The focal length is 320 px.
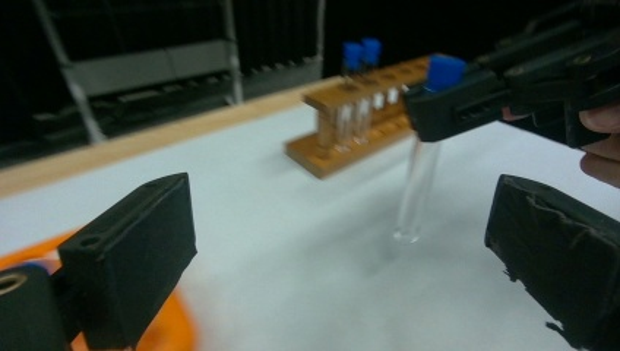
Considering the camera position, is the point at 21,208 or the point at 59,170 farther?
the point at 59,170

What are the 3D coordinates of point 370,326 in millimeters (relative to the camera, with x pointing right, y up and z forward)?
(40, -100, 211)

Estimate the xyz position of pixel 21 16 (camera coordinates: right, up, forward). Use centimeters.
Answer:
(-134.5, 74.3, 147.3)

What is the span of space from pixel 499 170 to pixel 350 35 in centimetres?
117.8

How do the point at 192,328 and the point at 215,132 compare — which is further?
the point at 215,132

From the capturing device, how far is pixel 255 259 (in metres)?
0.25

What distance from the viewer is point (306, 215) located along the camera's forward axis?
0.29m

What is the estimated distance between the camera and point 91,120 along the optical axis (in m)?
1.45

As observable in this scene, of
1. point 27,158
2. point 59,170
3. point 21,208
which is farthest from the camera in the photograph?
point 27,158

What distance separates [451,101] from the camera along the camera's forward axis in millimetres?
146

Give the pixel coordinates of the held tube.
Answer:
(420, 182)

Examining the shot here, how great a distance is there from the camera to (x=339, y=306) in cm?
22.2

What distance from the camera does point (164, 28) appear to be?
1730 millimetres

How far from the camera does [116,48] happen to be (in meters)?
1.62

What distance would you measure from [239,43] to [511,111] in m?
2.31

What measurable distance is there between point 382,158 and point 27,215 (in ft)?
1.18

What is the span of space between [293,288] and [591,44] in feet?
0.70

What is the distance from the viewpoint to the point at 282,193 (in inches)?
12.60
